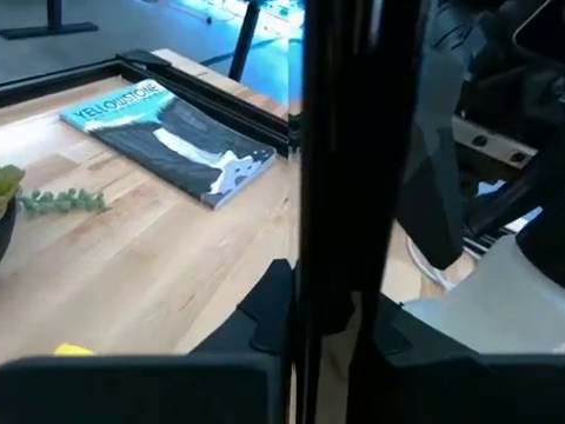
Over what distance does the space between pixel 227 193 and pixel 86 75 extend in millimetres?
283

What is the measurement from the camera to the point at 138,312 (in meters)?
0.30

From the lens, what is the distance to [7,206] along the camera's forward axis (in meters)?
0.25

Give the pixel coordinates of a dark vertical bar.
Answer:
(333, 177)

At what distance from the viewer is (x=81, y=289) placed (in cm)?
29.6

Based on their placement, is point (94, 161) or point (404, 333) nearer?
point (404, 333)

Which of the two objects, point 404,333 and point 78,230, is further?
point 78,230

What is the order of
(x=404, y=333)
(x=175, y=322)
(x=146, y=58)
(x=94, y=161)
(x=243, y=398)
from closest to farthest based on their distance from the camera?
(x=243, y=398) → (x=404, y=333) → (x=175, y=322) → (x=94, y=161) → (x=146, y=58)

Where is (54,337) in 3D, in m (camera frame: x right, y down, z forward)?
(-0.159, 0.088, 0.260)

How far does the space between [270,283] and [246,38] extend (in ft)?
7.68

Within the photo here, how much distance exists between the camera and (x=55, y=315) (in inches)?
10.70

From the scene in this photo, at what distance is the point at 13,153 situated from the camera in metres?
0.38

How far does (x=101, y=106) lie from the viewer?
19.11 inches

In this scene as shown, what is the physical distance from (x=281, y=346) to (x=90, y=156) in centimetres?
42.5

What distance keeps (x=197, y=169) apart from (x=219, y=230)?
0.10 m

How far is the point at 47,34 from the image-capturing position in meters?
2.21

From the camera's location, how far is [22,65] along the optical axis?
6.170ft

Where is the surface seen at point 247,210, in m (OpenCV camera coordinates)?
(-0.042, -0.002, 0.455)
